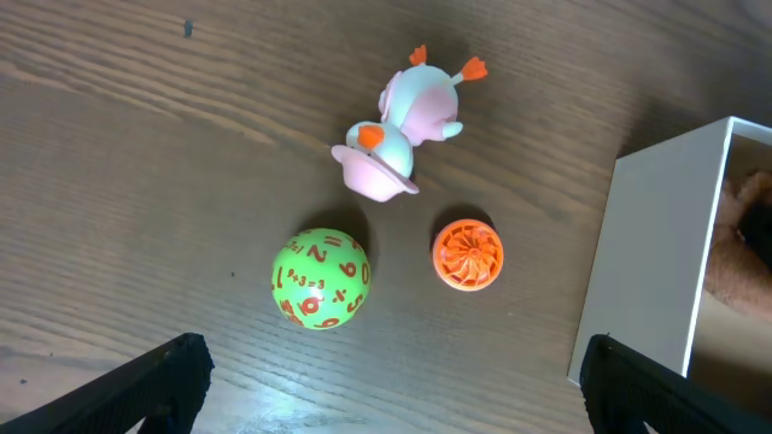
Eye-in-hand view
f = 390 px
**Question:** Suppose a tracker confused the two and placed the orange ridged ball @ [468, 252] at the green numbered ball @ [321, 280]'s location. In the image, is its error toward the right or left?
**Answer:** Left.

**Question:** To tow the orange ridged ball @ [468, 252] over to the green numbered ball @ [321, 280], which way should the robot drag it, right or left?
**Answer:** Left.

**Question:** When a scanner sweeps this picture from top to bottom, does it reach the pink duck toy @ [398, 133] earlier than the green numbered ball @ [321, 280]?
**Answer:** Yes.

